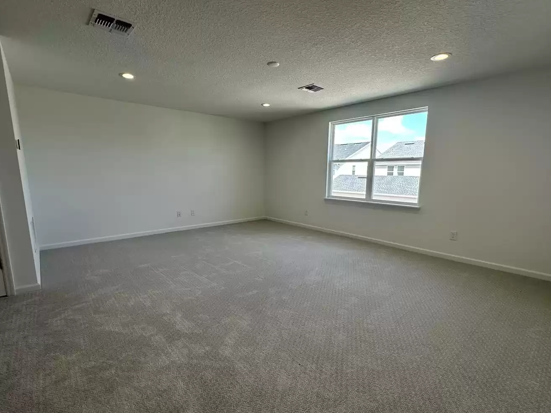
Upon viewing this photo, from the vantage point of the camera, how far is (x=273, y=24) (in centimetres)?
218

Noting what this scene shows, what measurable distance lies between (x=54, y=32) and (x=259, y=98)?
2.59 metres

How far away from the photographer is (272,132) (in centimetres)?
635

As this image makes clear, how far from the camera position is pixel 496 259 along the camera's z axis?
11.0 ft

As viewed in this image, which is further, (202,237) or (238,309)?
(202,237)

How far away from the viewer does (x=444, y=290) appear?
2.75m

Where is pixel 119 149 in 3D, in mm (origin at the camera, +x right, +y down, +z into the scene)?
(-2761, -998, 4651)

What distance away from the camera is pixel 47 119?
4.00 meters

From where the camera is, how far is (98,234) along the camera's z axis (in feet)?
14.9

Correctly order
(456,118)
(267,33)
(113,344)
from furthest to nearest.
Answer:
1. (456,118)
2. (267,33)
3. (113,344)

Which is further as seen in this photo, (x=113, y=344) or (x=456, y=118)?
(x=456, y=118)

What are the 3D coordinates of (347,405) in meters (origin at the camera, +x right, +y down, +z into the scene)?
(0.39, 1.08, 1.35)

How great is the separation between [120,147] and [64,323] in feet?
11.2

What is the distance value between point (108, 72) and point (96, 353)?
3.12m

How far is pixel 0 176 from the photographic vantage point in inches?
97.0

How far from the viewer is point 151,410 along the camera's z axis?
1.31 m

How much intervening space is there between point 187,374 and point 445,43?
11.2ft

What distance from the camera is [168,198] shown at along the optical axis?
208 inches

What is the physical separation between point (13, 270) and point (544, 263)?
19.1 feet

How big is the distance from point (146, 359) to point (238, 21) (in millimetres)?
2604

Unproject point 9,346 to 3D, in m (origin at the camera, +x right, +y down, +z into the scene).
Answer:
(-1.90, 1.01, 1.81)

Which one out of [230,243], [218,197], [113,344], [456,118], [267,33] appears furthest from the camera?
[218,197]

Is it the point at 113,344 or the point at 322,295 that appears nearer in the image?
the point at 113,344
